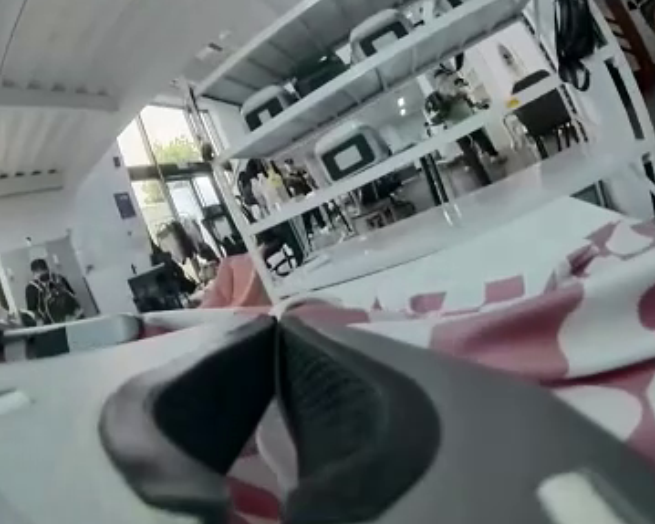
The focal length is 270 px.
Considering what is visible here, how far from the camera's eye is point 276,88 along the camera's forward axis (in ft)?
4.19

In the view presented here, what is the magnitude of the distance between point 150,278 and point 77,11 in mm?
3724

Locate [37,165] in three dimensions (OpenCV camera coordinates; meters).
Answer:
(-3.775, -0.989, 2.259)

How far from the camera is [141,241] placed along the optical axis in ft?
13.26

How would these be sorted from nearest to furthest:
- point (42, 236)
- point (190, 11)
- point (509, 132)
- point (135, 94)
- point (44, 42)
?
1. point (44, 42)
2. point (190, 11)
3. point (135, 94)
4. point (42, 236)
5. point (509, 132)

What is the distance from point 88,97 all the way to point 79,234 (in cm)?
218.4

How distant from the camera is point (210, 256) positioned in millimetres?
5232

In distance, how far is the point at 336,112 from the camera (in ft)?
4.98

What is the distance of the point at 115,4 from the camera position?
39.67 inches

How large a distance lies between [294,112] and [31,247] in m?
3.64

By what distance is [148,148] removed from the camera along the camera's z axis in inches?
180.54

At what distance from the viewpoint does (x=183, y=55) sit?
171.4cm

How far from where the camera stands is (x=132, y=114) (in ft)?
6.96

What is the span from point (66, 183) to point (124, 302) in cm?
199.5

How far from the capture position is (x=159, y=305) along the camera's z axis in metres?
3.86

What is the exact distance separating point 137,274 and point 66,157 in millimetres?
2072

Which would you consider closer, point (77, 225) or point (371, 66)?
point (371, 66)

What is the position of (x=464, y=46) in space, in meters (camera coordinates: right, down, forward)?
(0.881, -1.192, 1.255)

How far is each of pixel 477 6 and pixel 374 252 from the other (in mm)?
1205

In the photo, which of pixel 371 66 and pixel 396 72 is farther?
pixel 396 72

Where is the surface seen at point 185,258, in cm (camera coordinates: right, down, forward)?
(-255.4, 3.4, 465.7)

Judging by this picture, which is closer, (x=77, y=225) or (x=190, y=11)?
(x=190, y=11)

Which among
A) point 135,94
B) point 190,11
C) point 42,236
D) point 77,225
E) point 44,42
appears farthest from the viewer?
point 77,225
